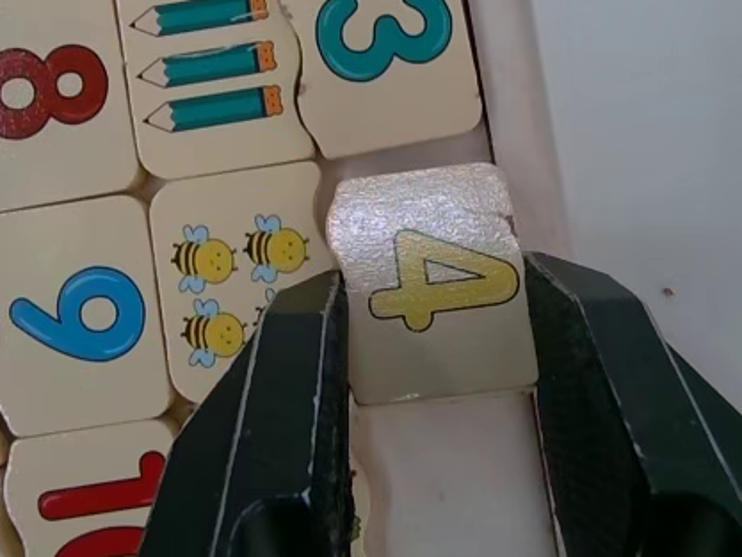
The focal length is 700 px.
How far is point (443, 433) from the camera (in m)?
0.11
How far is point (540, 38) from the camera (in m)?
0.11
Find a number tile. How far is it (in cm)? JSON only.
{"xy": [66, 273], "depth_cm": 10.8}
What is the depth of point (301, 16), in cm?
10.7
